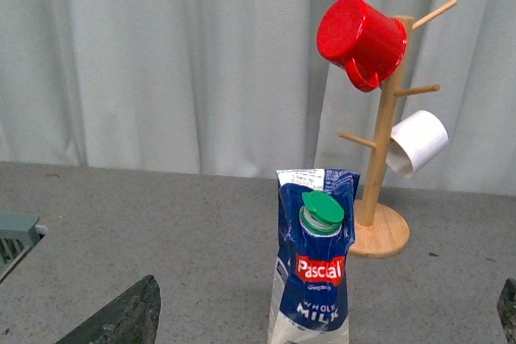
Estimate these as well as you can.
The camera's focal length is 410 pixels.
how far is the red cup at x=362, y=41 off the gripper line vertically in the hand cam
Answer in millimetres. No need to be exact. 18 mm up relative to the gripper axis.
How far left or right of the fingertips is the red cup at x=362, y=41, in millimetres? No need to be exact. Around 62 mm to the right.
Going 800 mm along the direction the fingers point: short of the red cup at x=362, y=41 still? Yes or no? No.
